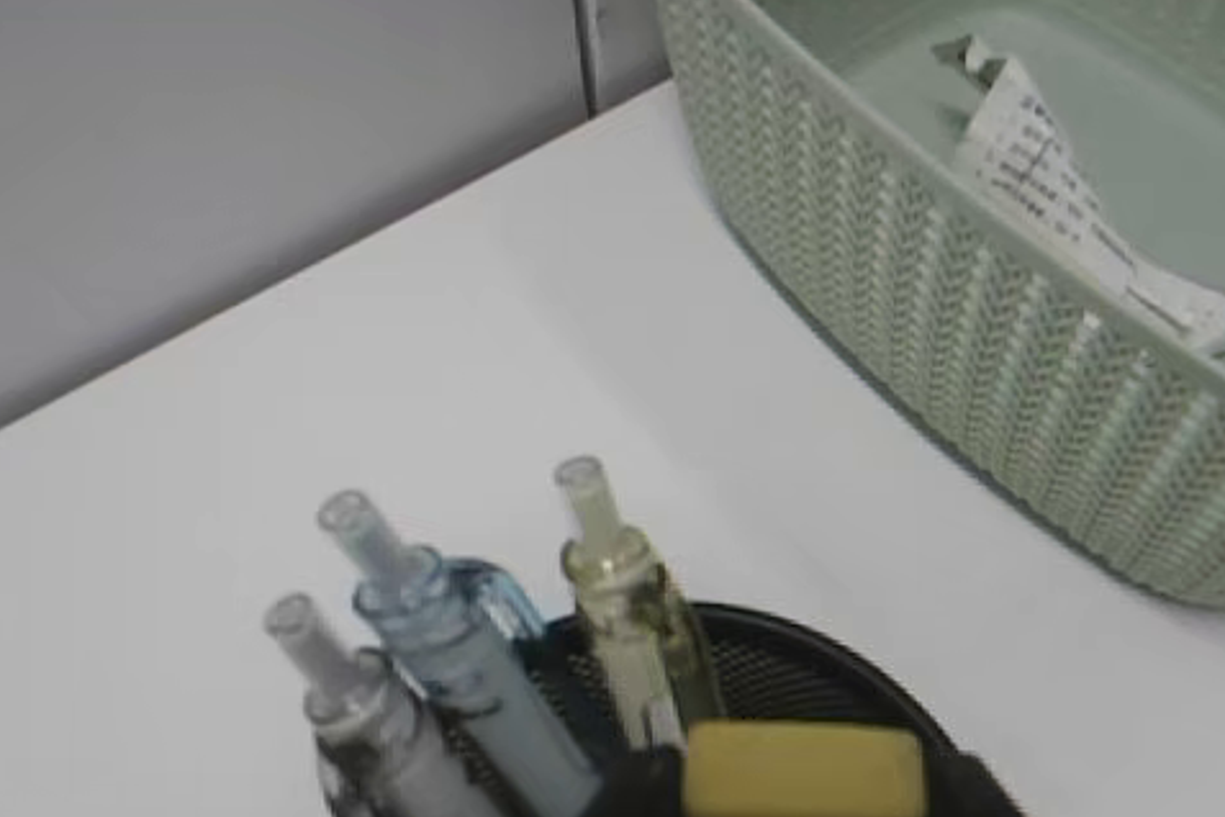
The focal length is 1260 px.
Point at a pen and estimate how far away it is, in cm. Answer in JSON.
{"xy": [430, 605], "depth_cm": 13.7}
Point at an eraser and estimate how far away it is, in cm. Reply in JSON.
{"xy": [802, 810], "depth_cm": 10.4}
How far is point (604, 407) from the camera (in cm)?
29.2
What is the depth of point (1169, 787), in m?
0.25
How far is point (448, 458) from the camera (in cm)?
28.4
